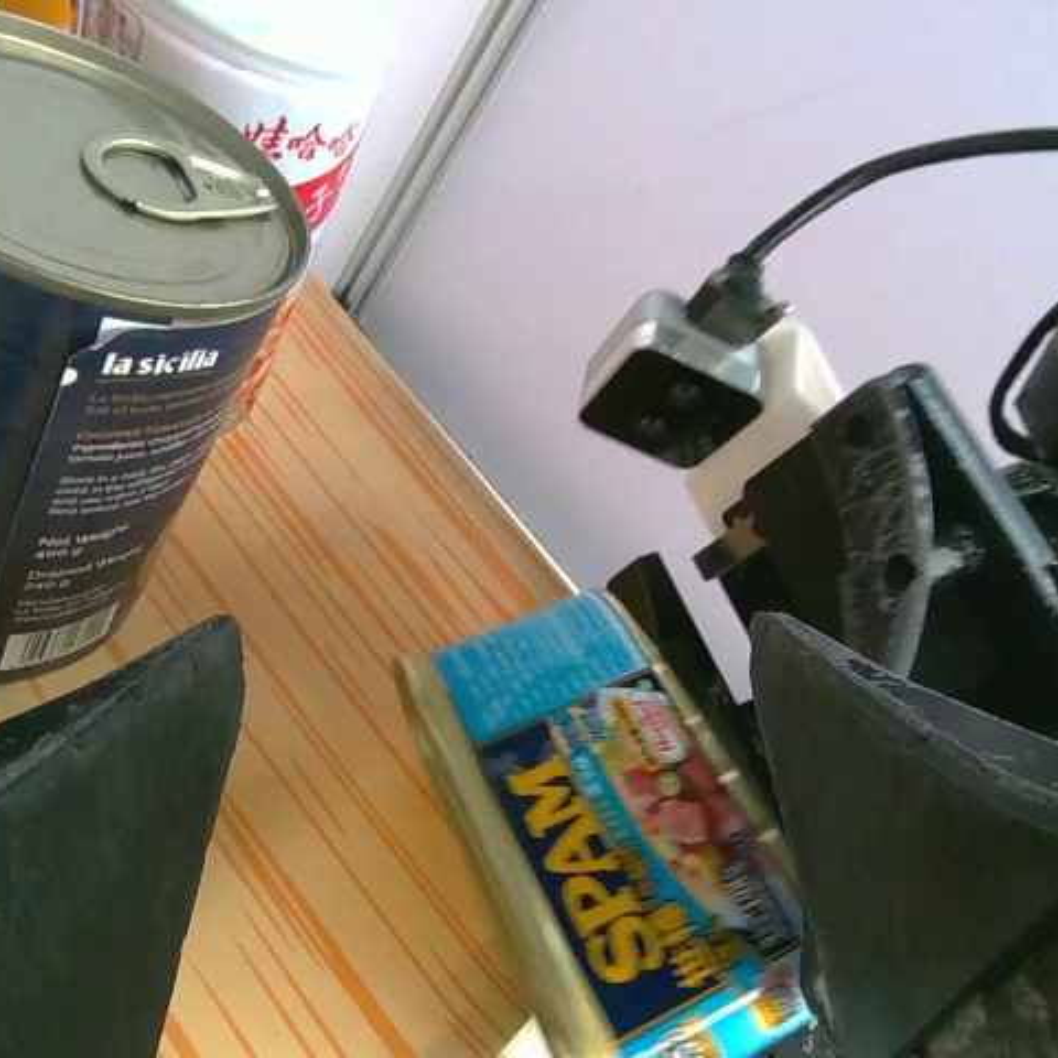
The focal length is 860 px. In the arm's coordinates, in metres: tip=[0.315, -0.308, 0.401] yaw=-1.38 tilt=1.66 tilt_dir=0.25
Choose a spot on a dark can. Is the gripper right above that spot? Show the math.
Dark can: at (51, 258)
Going straight down, the gripper lands at: (316, 825)
Gap right in the image ≈ -0.086 m
Gap up in the image ≈ 0.020 m
Image right, in the arm's axes = (cos(yaw), sin(yaw)) = (cos(-1.38), sin(-1.38)) = (0.190, -0.982)
Image up, in the arm's axes = (-sin(yaw), cos(yaw)) = (0.982, 0.190)
Move = gap right × image right + gap up × image up = -0.086 × (0.190, -0.982) + 0.020 × (0.982, 0.190) = (0.003, 0.088) m
Target = tip + move = (0.315, -0.308) + (0.003, 0.088) = (0.318, -0.220) m
Length of the move = √(0.003² + 0.088²) = 0.088 m
Lined up (within 0.02 m)? 0.088 ≥ 0.02, so no
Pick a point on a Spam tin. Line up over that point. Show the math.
Spam tin: at (629, 858)
Going straight down, the gripper lands at: (316, 825)
Gap right in the image ≈ 0.038 m
Gap up in the image ≈ -0.024 m
Image right, in the arm's axes = (cos(yaw), sin(yaw)) = (cos(-1.38), sin(-1.38)) = (0.190, -0.982)
Image up, in the arm's axes = (-sin(yaw), cos(yaw)) = (0.982, 0.190)
Move = gap right × image right + gap up × image up = 0.038 × (0.190, -0.982) + (-0.024) × (0.982, 0.190) = (-0.016, -0.042) m
Target = tip + move = (0.315, -0.308) + (-0.016, -0.042) = (0.299, -0.350) m
Length of the move = √((-0.016)² + (-0.042)²) = 0.045 m
Lined up before the move (within 0.02 m)? 0.045 ≥ 0.02, so no
